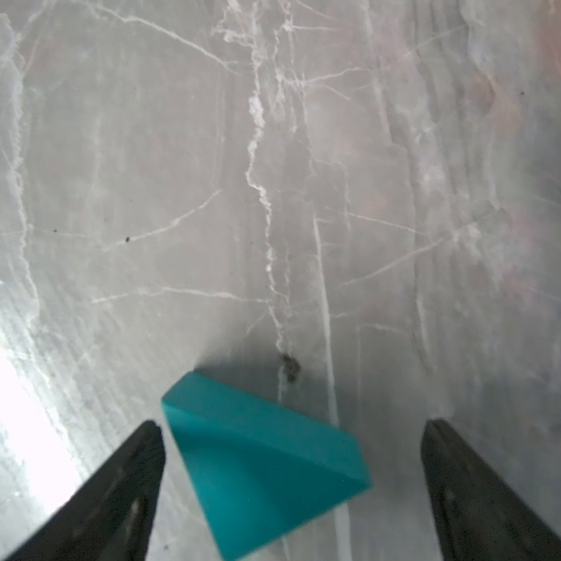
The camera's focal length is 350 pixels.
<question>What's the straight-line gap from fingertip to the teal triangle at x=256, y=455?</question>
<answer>1.0cm</answer>
